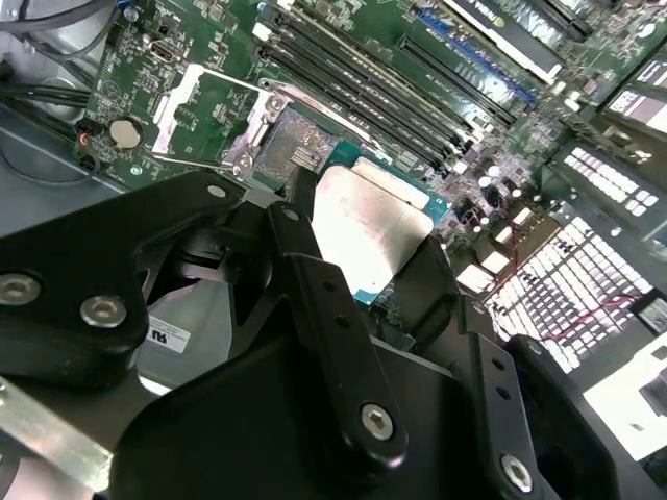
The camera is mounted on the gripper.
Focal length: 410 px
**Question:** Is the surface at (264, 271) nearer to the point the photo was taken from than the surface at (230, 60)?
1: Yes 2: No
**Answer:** 1

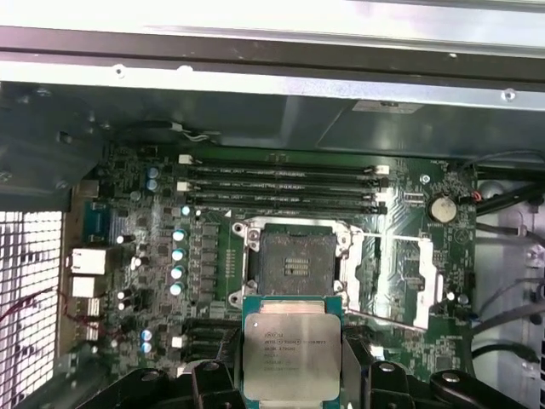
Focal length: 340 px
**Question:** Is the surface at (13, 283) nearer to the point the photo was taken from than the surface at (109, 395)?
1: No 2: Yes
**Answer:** 1

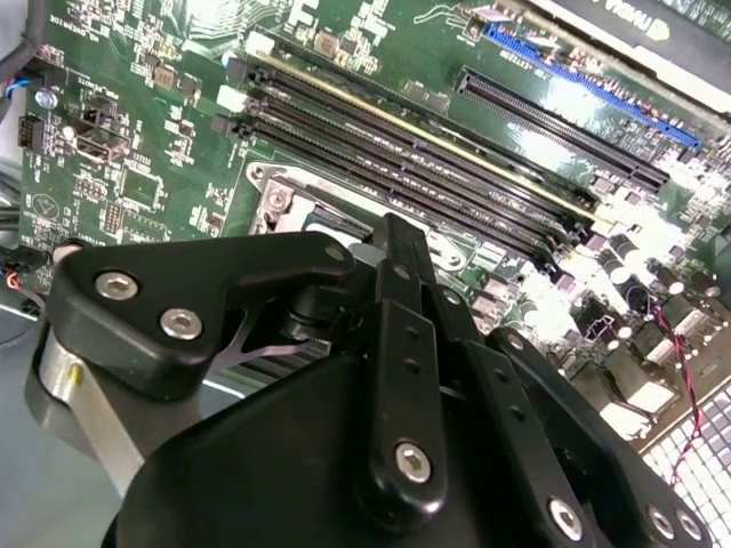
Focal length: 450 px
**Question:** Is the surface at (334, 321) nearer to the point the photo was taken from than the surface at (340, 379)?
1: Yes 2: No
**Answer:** 2

